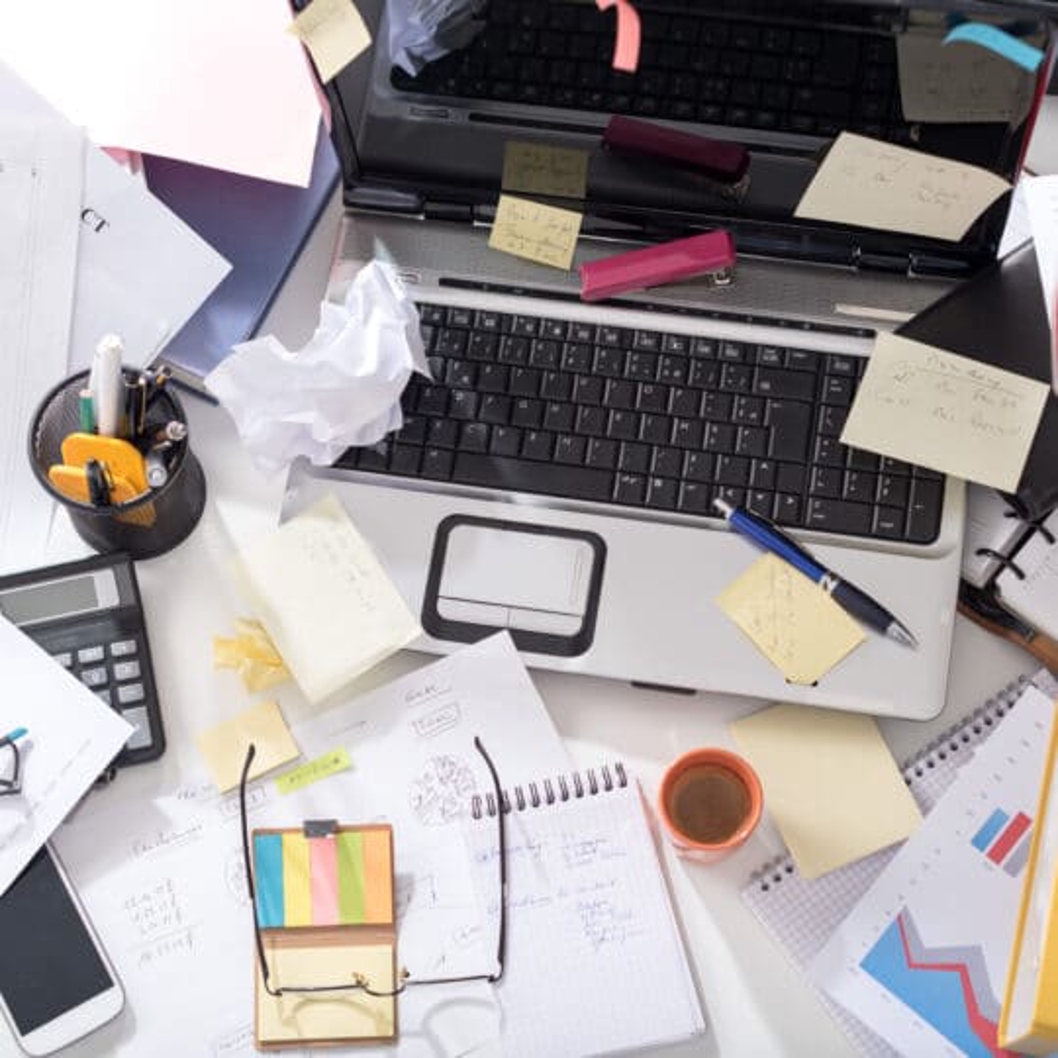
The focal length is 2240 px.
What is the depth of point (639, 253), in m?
1.421
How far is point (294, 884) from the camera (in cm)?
132.6
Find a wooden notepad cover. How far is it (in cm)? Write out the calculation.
Pixel: (326, 937)
Edges: (322, 1045), (336, 827)
Span in pixels = √((336 − 322)² + (1045 − 827)²) = 218 px
Real span ≈ 12.8 cm
Depth = focal length × real span / span in pixels = 2240 × 12.8 / 218 = 131.5 cm
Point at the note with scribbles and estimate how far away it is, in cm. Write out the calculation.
Pixel: (898, 189)
Edges: (812, 181), (1006, 191)
Span in pixels = √((1006 − 812)² + (191 − 181)²) = 194 px
Real span ≈ 11.6 cm
Depth = focal length × real span / span in pixels = 2240 × 11.6 / 194 = 133.9 cm
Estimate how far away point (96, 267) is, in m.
1.436
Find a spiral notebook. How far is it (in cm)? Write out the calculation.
Pixel: (584, 919)
Edges: (549, 778), (616, 1049)
Span in pixels = √((616 − 549)² + (1049 − 778)²) = 279 px
Real span ≈ 16.4 cm
Depth = focal length × real span / span in pixels = 2240 × 16.4 / 279 = 131.7 cm
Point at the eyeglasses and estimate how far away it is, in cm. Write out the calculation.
Pixel: (404, 974)
Edges: (253, 915), (506, 902)
Span in pixels = √((506 − 253)² + (915 − 902)²) = 253 px
Real span ≈ 14.8 cm
Depth = focal length × real span / span in pixels = 2240 × 14.8 / 253 = 131.0 cm
